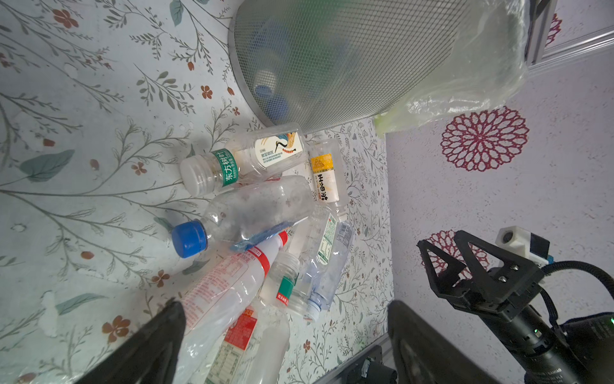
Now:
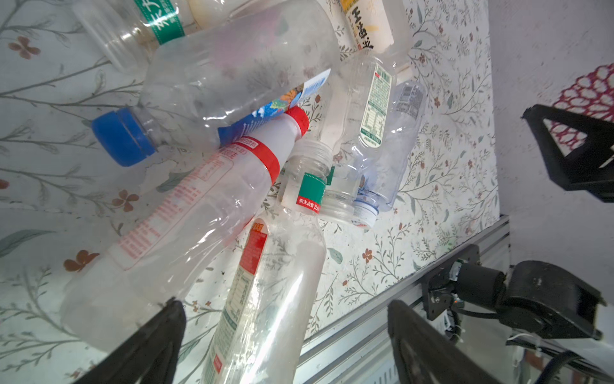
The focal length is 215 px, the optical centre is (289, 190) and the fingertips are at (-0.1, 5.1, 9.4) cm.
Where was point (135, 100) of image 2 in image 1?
[189, 208]
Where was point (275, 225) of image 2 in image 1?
[260, 312]
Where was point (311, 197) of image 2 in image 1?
[284, 294]
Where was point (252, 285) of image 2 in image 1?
[241, 359]
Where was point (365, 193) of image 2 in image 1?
[314, 294]
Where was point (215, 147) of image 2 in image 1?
[236, 252]
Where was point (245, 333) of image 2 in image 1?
out of view
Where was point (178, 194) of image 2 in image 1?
[214, 283]
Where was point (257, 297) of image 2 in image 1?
[243, 370]
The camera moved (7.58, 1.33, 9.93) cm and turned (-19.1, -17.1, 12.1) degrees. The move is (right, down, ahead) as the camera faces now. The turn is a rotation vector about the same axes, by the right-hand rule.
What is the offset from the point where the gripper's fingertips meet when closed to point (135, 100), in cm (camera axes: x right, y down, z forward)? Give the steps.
Same point in image 1: (189, 208)
Lens distortion: small
Without the rotation = (189, 208) rotated by (19.1, 17.1, -12.1) degrees = (257, 150)
Parallax in x = 257 - 135 = 122 px
Pixels from centre = 257 - 289 = -32 px
Depth = (focal length * move right - pixels from centre * move ahead) / parallax = (215 * 7.58 - (-32) * 9.93) / 122 = (1629.7 - (-317.76)) / 122 = 1947.46 / 122 = 16.0 cm
Right of the camera ≈ -11.4 cm
Down from the camera ≈ -6.3 cm
Offset = (right, down, depth) - fingertips = (-11.4, -6.3, 16.0) - (-0.1, 5.1, 9.4) = (-11.3, -11.4, 6.6) cm
Between the fingers? no
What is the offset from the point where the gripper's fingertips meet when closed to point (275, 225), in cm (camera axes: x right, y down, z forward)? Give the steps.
Same point in image 1: (260, 312)
Lens distortion: small
Without the rotation = (260, 312) rotated by (19.1, 17.1, -12.1) degrees = (341, 228)
Parallax in x = 341 - 275 = 66 px
Pixels from centre = 341 - 289 = 52 px
Depth = (focal length * move right - pixels from centre * move ahead) / parallax = (215 * 7.58 - 52 * 9.93) / 66 = (1629.7 - 516.36) / 66 = 1113.34 / 66 = 16.9 cm
Right of the camera ≈ -1.1 cm
Down from the camera ≈ 2.5 cm
Offset = (right, down, depth) - fingertips = (-1.1, 2.5, 16.9) - (-0.1, 5.1, 9.4) = (-1.0, -2.6, 7.5) cm
Between the fingers? no
